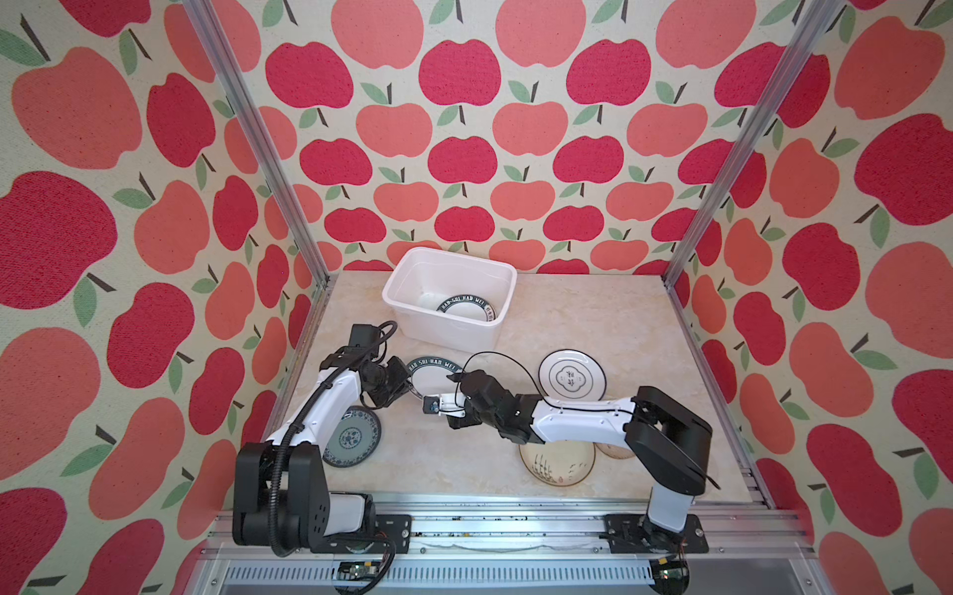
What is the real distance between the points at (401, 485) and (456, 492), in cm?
12.7
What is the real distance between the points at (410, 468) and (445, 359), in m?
0.289
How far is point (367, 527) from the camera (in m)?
0.675
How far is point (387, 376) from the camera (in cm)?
75.5
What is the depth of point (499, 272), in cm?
104.3
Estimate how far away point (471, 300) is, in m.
1.124
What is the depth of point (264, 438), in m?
0.940
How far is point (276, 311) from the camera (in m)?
1.014
